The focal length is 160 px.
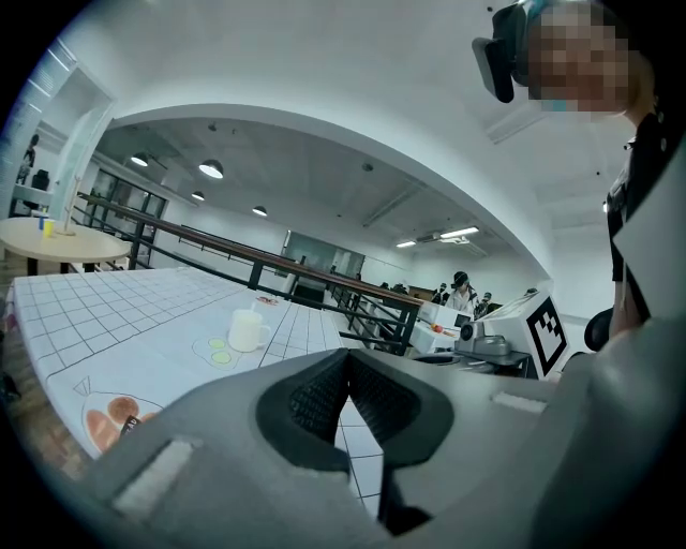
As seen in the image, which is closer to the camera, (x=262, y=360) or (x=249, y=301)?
(x=262, y=360)

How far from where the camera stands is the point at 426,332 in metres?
1.26

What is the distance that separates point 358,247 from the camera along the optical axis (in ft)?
17.96

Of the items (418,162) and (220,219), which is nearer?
(418,162)

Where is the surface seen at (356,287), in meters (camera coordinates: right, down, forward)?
(0.073, 0.106, 1.138)

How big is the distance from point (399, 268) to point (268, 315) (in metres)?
5.48

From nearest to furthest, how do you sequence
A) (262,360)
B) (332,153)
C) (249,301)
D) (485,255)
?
(262,360)
(249,301)
(332,153)
(485,255)

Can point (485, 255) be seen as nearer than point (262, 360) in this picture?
No

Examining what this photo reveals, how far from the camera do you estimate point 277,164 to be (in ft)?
12.58

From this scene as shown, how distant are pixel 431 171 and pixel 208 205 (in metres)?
6.77

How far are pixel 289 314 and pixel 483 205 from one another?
80.53 inches

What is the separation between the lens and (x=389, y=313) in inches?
64.87

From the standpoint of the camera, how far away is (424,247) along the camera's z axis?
17.916 ft

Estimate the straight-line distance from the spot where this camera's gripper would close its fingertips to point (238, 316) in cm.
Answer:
38.3

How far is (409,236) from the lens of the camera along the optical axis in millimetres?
5565

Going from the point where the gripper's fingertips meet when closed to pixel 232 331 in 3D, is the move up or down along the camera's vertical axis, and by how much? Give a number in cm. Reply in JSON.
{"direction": "down", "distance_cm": 9.8}

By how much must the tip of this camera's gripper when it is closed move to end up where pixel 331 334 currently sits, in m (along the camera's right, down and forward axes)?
(-0.071, 0.217, 0.578)

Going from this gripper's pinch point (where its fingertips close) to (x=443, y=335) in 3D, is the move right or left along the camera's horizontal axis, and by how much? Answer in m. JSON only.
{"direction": "right", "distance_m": 0.884}

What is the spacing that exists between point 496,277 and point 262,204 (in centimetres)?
762.0

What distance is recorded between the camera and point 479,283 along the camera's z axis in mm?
3956

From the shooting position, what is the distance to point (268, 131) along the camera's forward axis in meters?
2.59

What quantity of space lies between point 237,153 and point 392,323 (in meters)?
5.30

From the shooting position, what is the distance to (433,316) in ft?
5.48

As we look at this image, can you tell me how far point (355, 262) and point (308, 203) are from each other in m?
2.61

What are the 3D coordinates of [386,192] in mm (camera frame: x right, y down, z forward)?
(1083, -2169, 4023)

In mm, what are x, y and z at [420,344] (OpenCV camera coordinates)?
(641, 618, 1255)

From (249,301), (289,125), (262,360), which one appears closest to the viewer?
(262,360)
